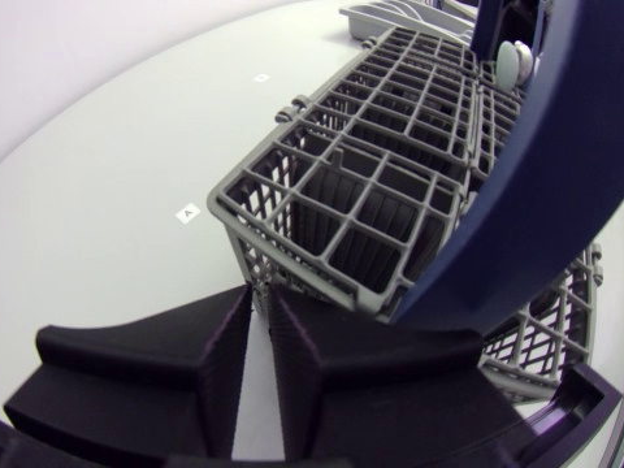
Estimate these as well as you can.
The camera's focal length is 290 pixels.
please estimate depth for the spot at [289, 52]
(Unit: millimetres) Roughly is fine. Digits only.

405

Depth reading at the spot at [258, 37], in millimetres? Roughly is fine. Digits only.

448

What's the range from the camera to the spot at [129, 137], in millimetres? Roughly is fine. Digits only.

282

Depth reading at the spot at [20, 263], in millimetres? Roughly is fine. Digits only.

183

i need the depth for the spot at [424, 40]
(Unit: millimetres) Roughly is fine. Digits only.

170

